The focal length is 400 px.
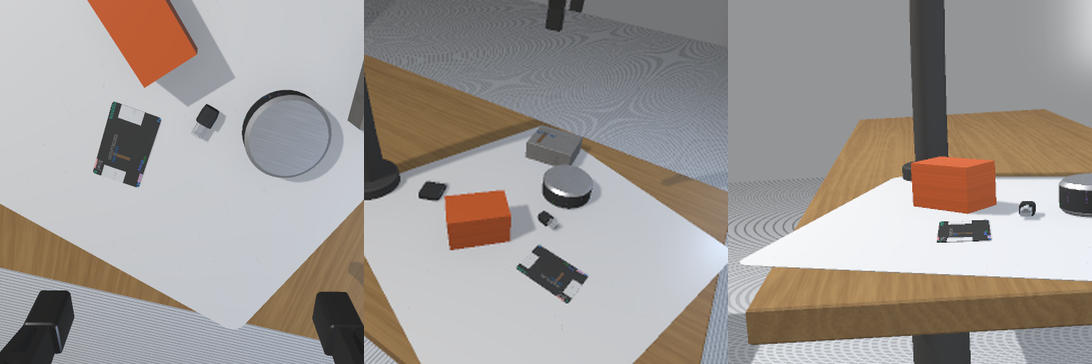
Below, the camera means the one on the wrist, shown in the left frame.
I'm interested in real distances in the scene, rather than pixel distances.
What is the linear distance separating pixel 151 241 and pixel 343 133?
25.0 centimetres

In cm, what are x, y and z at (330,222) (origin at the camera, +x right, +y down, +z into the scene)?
(17.2, 4.7, 46.1)

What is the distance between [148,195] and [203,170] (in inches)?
2.77

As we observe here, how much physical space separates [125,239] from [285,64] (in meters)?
0.268

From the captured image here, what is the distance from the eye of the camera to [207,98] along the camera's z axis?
411mm

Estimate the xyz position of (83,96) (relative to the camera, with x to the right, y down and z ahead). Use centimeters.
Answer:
(-10.2, -8.9, 41.6)

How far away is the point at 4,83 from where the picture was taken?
0.415 metres

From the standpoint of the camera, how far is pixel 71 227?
0.480 m

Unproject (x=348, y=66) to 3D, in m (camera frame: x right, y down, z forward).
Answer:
(0.164, -0.114, 0.391)

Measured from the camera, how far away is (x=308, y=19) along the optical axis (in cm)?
37.6

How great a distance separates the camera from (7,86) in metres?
0.416

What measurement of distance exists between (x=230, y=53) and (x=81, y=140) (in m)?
0.182

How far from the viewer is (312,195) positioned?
0.448 meters

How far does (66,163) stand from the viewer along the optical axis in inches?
17.62

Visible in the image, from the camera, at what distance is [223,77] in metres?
0.402

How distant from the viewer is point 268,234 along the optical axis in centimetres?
47.1

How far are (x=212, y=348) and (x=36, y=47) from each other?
1322 millimetres

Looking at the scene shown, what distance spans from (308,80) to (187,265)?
0.257 metres
